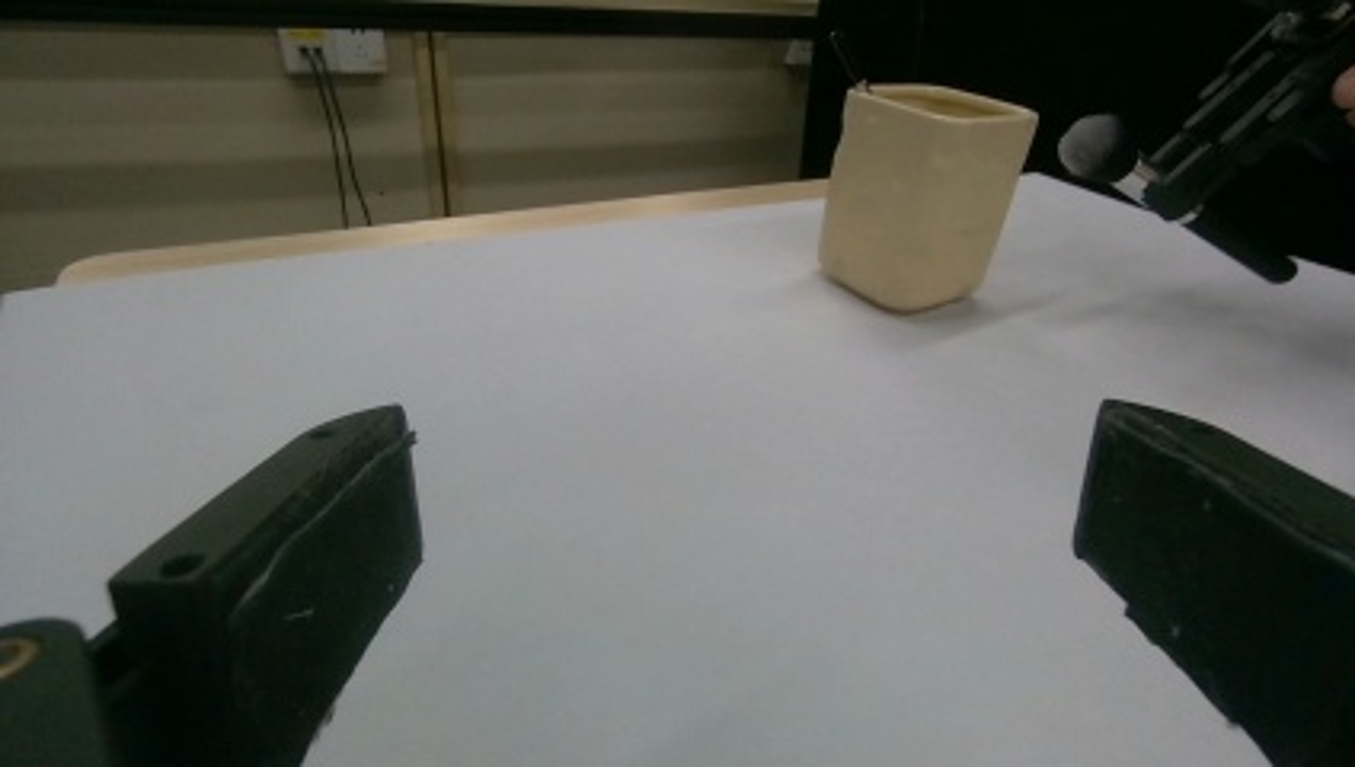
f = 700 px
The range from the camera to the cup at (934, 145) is 339 mm.
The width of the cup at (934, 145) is 98 mm.
